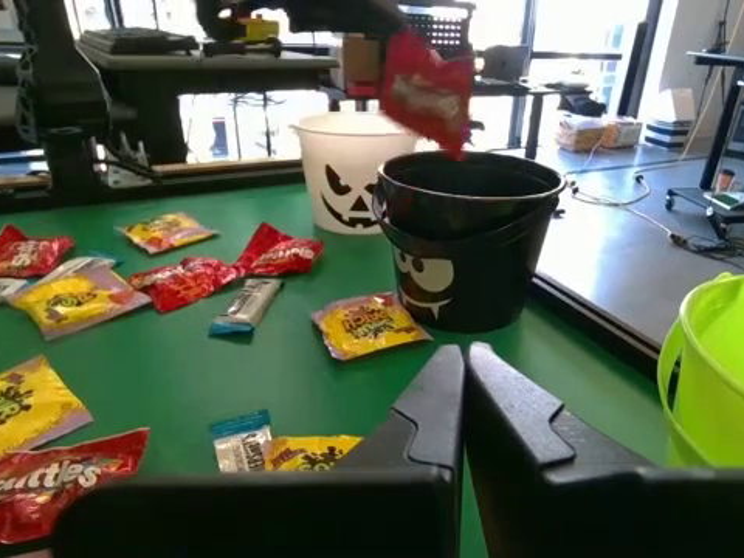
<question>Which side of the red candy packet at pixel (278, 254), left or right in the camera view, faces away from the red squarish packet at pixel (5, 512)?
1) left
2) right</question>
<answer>2) right</answer>
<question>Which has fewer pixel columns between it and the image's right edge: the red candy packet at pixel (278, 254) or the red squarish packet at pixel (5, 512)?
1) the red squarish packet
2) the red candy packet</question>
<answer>2) the red candy packet</answer>
